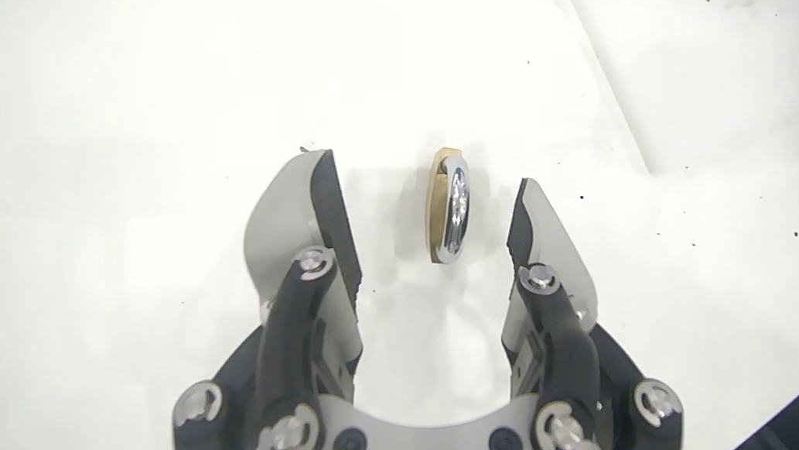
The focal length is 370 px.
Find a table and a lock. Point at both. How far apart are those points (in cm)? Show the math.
Table: at (189, 13), depth ≈ 16.6 cm
Lock: at (448, 215), depth ≈ 14.1 cm
Gap across the image ≈ 15.0 cm
Depth gap = 16.6 - 14.1 = 2.5 cm
Straight-line distance = sqrt(gap across the image^2 + depth gap^2) = sqrt(15.0^2 + 2.5^2) = 15.2 cm
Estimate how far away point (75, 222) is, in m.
0.165
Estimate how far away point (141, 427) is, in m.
0.170
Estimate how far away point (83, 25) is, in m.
0.163
